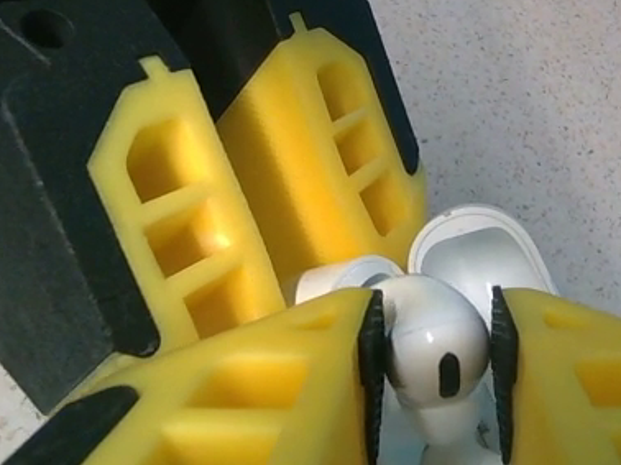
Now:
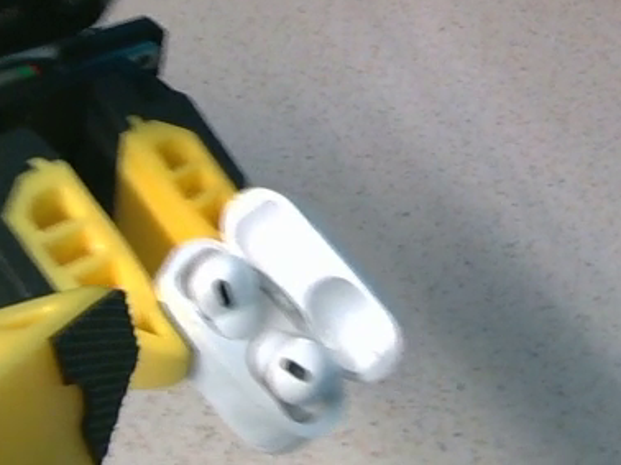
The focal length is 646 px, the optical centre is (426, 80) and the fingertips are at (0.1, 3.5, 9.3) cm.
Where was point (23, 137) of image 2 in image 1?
[128, 4]
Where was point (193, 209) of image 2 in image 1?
[353, 193]
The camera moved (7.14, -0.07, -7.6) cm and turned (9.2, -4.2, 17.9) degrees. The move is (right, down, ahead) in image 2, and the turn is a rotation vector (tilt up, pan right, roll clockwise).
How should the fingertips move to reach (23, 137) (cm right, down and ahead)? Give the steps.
In image 1: (128, 4)
Lens distortion: small
Corrected for the turn = (128, 4) rotated by (-9.2, 4.2, -17.9) degrees = (189, 193)
Disparity in x = 189 − 23 = 166 px
Pixels from centre = 189 − 426 = -237 px
Depth = (focal length × move right − pixels from centre × move ahead) ÷ disparity = (646 × 7.14 − (-237) × (-7.6)) ÷ 166 = (4612.44 − 1801.2) ÷ 166 = 2811.24 ÷ 166 = 16.9 cm
Right of the camera ≈ -10.7 cm
Down from the camera ≈ 1.5 cm
Offset = (right, down, depth) − fingertips = (-10.7, 1.5, 16.9) − (0.1, 3.5, 9.3) = (-10.8, -2.0, 7.6) cm
Between the fingers? no
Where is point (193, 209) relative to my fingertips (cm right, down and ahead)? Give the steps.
In image 1: (353, 193)
Lens distortion: small
Corrected for the turn = (353, 193) rotated by (-9.2, 4.2, -17.9) degrees = (454, 312)
Disparity in x = 454 − 193 = 261 px
Pixels from centre = 454 − 426 = 28 px
Depth = (focal length × move right − pixels from centre × move ahead) ÷ disparity = (646 × 7.14 − 28 × (-7.6)) ÷ 261 = (4612.44 − (-212.8)) ÷ 261 = 4825.24 ÷ 261 = 18.5 cm
Right of the camera = (x − centre x) × depth ÷ focal length = (193 − 426) × 18.5 ÷ 646 = -6.7 cm
Down from the camera = (y − centre y) × depth ÷ focal length = (209 − 80) × 18.5 ÷ 646 = 3.7 cm
Offset = (right, down, depth) − fingertips = (-6.7, 3.7, 18.5) − (0.1, 3.5, 9.3) = (-6.8, 0.2, 9.2) cm
Between the fingers? no
